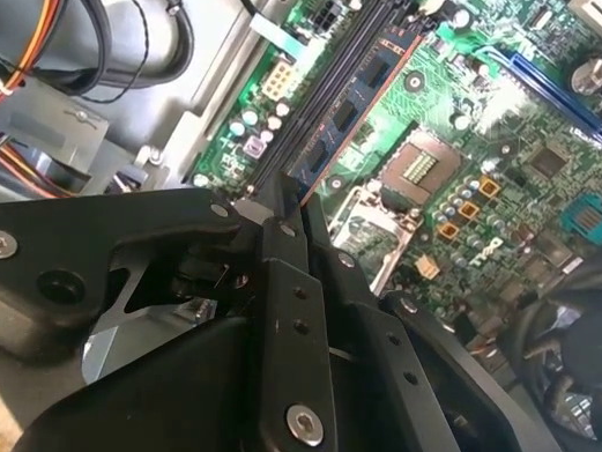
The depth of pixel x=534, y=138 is eleven inches.
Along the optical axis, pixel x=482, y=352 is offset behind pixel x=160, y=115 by two inches.
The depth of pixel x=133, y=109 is eleven inches.
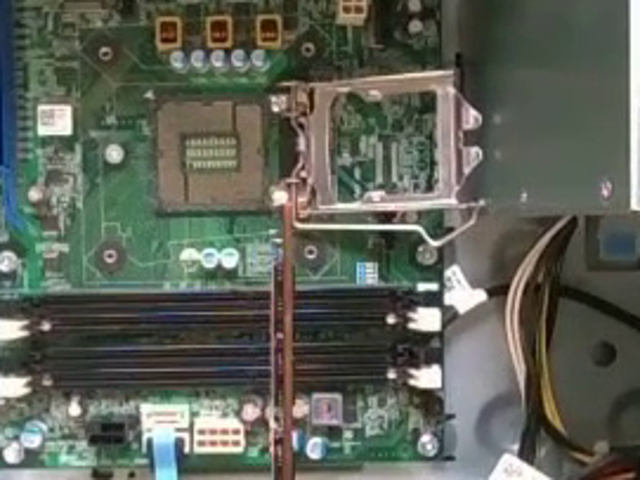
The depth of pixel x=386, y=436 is fourteen inches.
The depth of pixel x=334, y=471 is fourteen inches.
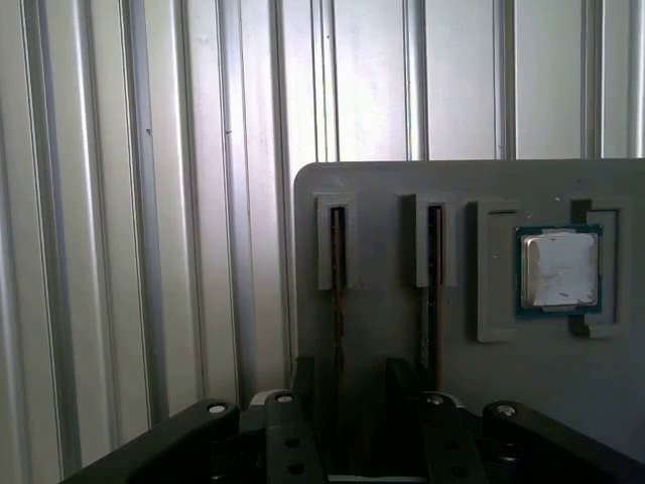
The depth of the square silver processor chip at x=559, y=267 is six inches.
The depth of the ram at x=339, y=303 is six inches.
